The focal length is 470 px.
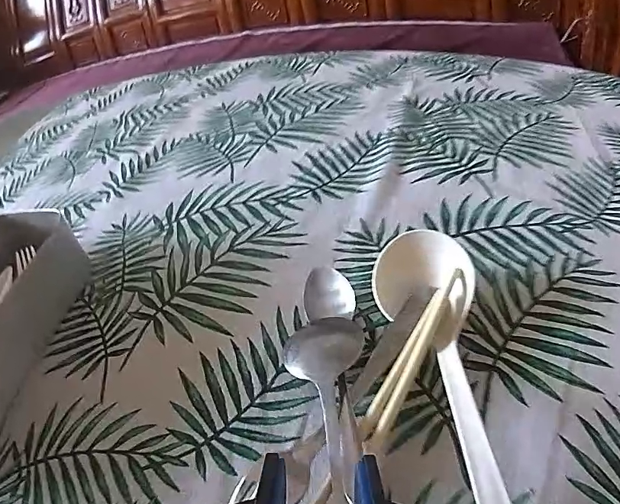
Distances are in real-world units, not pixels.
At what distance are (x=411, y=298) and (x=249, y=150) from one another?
241 millimetres

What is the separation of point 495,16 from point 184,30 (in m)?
0.875

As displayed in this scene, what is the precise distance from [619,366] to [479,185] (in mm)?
170

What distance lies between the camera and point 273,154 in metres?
0.412

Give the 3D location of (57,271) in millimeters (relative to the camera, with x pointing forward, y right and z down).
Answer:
(298, -177, 6)

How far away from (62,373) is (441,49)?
0.883m

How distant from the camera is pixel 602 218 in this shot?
291 millimetres

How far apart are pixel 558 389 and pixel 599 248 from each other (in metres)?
0.119

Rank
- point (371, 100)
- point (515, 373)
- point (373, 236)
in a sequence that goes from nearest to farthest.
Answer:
point (515, 373), point (373, 236), point (371, 100)

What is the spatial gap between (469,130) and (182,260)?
0.874ft

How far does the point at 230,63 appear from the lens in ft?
2.108

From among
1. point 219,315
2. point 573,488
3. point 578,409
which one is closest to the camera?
point 573,488

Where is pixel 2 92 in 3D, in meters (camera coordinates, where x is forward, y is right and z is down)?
(1.596, -1.262, -0.748)

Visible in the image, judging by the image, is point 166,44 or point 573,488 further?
point 166,44

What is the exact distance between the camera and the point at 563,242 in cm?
27.8

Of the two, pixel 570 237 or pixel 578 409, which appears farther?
pixel 570 237

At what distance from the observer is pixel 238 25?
1249 mm

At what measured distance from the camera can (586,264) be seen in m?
0.262

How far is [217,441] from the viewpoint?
0.216 m

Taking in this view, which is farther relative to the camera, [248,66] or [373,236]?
[248,66]

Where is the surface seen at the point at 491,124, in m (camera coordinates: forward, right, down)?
(0.401, 0.163, -0.123)

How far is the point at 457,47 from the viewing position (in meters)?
0.871

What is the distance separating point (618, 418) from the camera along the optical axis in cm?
18.5
